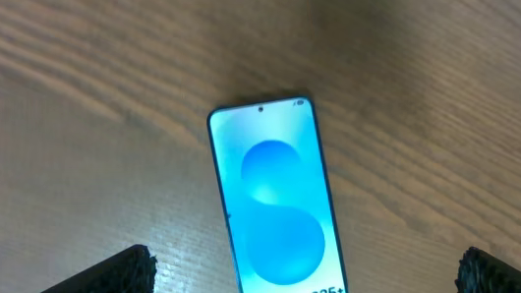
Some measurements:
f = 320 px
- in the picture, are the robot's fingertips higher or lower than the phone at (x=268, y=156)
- lower
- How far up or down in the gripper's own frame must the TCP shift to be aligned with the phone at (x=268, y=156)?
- 3.0 cm down
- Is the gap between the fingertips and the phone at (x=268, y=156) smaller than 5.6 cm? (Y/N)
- N
